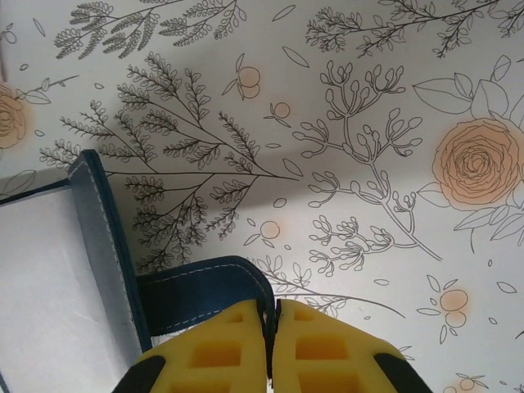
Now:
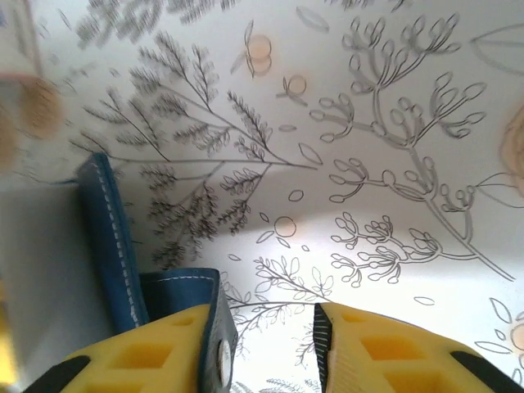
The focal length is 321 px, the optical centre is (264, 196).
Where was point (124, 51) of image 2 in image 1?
[111, 67]
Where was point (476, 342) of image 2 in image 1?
[417, 310]
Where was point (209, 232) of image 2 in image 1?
[197, 238]
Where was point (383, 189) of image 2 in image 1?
[351, 196]
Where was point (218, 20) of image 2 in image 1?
[210, 48]
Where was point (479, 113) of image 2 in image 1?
[418, 139]
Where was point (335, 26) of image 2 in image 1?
[313, 65]
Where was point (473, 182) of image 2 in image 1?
[415, 189]
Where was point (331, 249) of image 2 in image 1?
[309, 246]
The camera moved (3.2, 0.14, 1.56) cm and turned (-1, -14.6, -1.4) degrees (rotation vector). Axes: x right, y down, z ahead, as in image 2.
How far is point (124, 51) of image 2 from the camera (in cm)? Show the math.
Same point in image 1: (111, 67)
Lens distortion: small
With the camera's turn undone = (111, 67) rotated by (1, 14.6, 1.4) degrees = (205, 69)
Disparity in x = 205 − 124 = 81 px
Pixels from centre = 205 − 264 = -59 px
Depth = (focal length × move right − pixels from centre × move ahead) ÷ disparity = (321 × 3.2 − (-59) × 1.56) ÷ 81 = (1027.2 − (-92.04)) ÷ 81 = 1119.24 ÷ 81 = 13.8 cm
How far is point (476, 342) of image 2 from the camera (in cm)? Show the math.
Same point in image 1: (417, 310)
Lens distortion: small
With the camera's turn undone = (417, 310) rotated by (1, 14.6, 1.4) degrees = (529, 329)
Disparity in x = 529 − 476 = 53 px
Pixels from centre = 529 − 264 = 265 px
Depth = (focal length × move right − pixels from centre × move ahead) ÷ disparity = (321 × 3.2 − 265 × 1.56) ÷ 53 = (1027.2 − 413.4) ÷ 53 = 613.8 ÷ 53 = 11.6 cm
